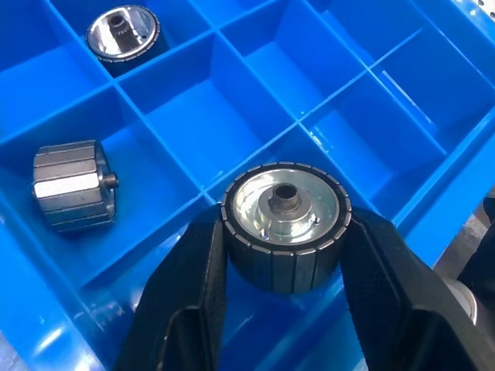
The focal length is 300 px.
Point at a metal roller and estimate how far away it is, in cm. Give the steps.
Location: (76, 183)
Opposite edges: (69, 143), (81, 229)
Apparent size = √((81 - 69)² + (229 - 143)²) = 87 px
Actual size ≈ 3.2 cm
Depth = focal length × actual size / apparent size = 300 × 3.2 / 87 = 11.0 cm
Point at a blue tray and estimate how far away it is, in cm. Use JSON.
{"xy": [370, 92], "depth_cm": 15.2}
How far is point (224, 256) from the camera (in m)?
0.092
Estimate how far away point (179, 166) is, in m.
0.115
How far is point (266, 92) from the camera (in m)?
0.135
